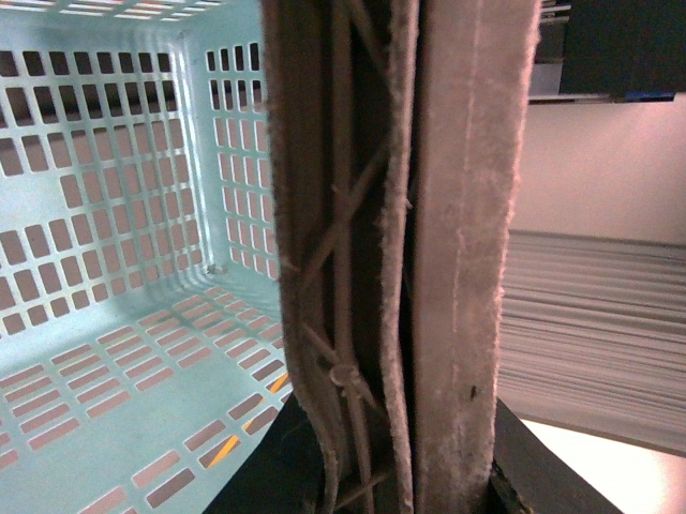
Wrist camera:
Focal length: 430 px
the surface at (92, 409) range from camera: 26.3 cm
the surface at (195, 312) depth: 34.9 cm
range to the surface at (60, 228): 28.9 cm
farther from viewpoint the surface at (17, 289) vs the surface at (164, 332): the surface at (164, 332)
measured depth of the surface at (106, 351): 30.7 cm
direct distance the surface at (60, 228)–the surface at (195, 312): 11.4 cm
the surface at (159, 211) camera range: 33.9 cm
